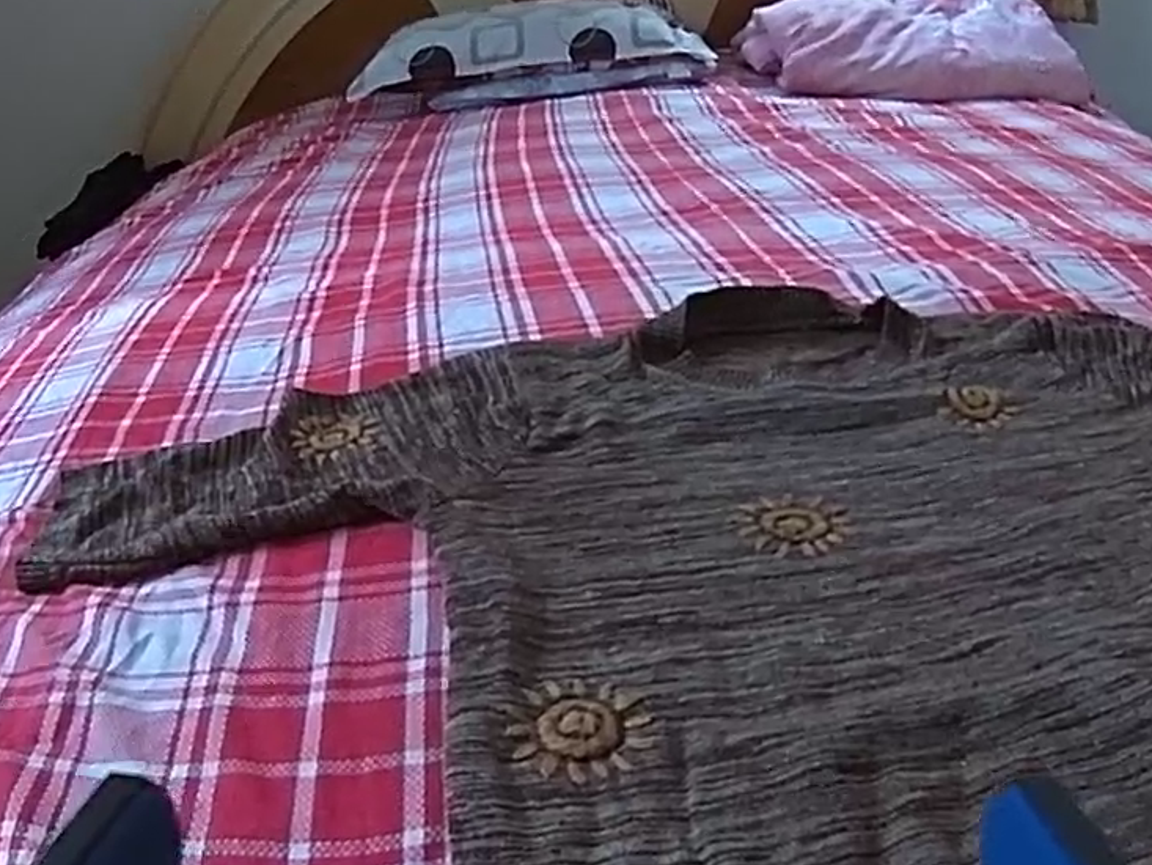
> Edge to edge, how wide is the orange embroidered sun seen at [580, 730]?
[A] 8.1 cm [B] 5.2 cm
B
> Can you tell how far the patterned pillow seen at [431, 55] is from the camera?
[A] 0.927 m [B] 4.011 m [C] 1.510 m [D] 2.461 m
C
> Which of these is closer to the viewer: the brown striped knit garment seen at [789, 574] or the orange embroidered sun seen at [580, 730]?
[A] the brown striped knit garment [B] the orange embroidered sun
B
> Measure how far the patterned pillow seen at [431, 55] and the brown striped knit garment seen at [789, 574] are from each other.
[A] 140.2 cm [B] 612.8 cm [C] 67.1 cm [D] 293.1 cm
A
